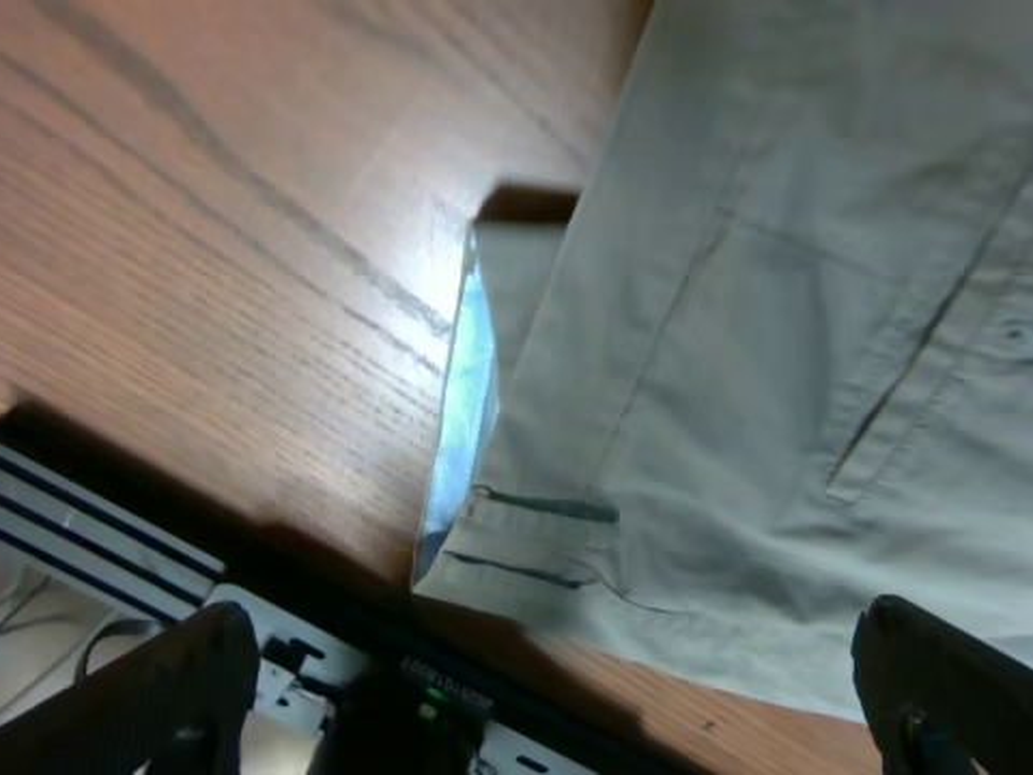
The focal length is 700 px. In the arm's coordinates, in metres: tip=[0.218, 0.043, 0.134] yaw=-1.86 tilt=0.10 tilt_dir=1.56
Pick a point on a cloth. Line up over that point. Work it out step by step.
Cloth: at (868, 386)
Spot straight below the gripper: (596, 285)
Error right in the image ≈ 0.088 m
Error up in the image ≈ -0.027 m
Image right, in the arm's axes = (cos(yaw), sin(yaw)) = (cos(-1.86), sin(-1.86)) = (-0.285, -0.958)
Image up, in the arm's axes = (-sin(yaw), cos(yaw)) = (0.958, -0.285)
Move = error right × image right + error up × image up = 0.088 × (-0.285, -0.958) + (-0.027) × (0.958, -0.285) = (-0.051, -0.077) m
Goal = tip + move = (0.218, 0.043) + (-0.051, -0.077) = (0.167, -0.034) m
Distance to move = √((-0.051)² + (-0.077)²) = 0.092 m
Lined up already (within 0.02 m)? 0.092 ≥ 0.02, so no
